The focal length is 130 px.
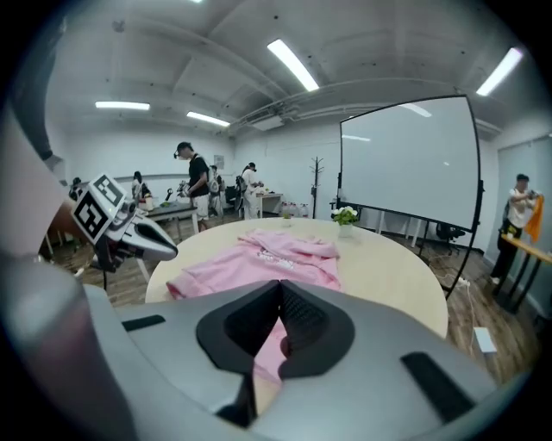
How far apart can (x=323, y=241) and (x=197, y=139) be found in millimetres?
5281

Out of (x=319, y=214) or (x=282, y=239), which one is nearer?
(x=282, y=239)

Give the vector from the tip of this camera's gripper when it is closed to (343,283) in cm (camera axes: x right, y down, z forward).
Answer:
(16.3, 11.4, 17.9)

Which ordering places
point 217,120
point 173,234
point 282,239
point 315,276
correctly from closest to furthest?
1. point 315,276
2. point 282,239
3. point 173,234
4. point 217,120

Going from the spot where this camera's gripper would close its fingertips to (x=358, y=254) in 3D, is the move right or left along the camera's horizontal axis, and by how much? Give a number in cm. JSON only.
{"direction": "right", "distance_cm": 29.4}

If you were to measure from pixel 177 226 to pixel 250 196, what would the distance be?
1.756 meters

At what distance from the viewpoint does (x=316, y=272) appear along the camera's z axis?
12.55 inches

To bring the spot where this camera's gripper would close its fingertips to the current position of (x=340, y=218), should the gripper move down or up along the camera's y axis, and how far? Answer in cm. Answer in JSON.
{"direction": "up", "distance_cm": 4.7}

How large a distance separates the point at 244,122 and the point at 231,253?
4588 mm

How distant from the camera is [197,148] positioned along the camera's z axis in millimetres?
3791

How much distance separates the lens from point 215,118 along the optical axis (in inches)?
107.57

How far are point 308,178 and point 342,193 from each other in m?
2.241

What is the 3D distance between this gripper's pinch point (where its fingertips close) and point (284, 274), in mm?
228

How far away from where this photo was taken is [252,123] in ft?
10.893

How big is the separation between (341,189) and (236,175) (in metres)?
4.785

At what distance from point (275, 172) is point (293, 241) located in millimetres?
3853

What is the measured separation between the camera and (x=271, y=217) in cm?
401.1

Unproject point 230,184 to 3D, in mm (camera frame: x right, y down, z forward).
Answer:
(-2140, -1379, 5259)

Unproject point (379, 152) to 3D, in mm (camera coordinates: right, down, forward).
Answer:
(830, -539, 871)

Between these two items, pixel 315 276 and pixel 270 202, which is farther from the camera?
pixel 270 202

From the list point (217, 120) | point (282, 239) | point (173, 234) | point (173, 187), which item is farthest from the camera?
point (173, 187)

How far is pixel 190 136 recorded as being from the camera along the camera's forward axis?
3.487m

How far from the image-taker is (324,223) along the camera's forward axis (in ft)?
2.738

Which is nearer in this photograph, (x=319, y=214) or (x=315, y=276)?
(x=315, y=276)

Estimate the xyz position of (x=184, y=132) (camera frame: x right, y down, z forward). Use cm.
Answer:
(-323.1, -283.8, 328.9)

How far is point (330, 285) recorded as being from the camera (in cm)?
25.4

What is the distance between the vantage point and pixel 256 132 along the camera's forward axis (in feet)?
13.820
